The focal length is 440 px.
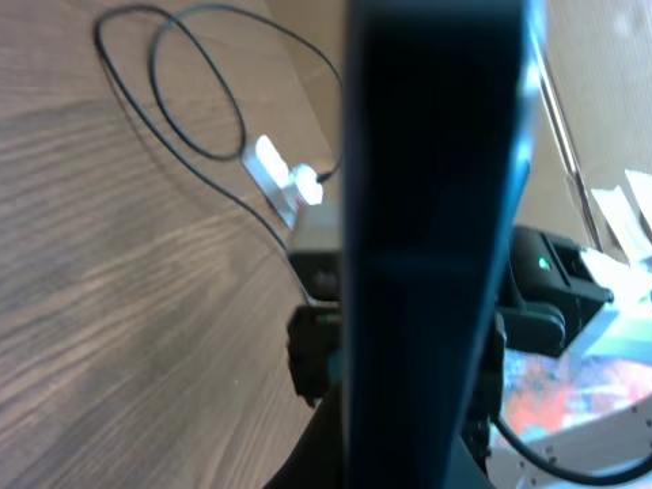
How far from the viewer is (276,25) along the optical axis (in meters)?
0.898

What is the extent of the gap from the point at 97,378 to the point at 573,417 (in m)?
1.118

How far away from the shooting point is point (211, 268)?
426 mm

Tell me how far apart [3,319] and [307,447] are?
0.812ft

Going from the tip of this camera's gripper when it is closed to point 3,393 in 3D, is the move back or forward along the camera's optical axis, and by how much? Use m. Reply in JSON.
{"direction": "forward", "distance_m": 0.141}

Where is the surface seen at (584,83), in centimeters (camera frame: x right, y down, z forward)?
(49.0, -30.6, 79.1)

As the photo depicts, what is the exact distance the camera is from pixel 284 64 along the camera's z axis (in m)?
0.860

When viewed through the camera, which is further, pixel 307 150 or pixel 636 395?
pixel 636 395

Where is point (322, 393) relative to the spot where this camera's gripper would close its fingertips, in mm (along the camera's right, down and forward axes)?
(-9, 41, 127)

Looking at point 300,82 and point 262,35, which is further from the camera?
point 300,82

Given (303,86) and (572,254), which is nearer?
(572,254)

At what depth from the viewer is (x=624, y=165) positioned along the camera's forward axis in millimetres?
819

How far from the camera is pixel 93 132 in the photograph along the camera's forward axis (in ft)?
1.155

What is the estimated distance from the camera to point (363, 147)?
40 millimetres

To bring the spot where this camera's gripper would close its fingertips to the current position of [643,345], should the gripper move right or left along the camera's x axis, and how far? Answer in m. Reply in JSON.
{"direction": "right", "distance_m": 0.199}

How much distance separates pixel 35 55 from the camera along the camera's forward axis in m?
0.330

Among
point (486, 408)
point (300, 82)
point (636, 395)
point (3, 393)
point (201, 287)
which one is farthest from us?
point (636, 395)

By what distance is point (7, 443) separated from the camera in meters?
0.229

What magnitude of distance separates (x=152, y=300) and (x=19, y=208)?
0.350 ft

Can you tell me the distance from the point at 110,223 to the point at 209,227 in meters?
0.118

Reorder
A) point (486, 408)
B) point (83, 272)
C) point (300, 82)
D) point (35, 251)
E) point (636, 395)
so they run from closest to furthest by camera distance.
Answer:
1. point (486, 408)
2. point (35, 251)
3. point (83, 272)
4. point (300, 82)
5. point (636, 395)

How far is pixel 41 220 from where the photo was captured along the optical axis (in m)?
0.288

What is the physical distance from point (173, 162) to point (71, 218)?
139 millimetres

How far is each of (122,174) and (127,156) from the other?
0.020 meters

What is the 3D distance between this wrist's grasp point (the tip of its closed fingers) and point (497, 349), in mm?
123

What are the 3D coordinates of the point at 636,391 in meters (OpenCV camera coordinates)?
(0.746, 0.355, 0.990)

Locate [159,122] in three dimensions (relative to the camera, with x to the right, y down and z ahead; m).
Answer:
(-0.156, -0.115, 0.431)
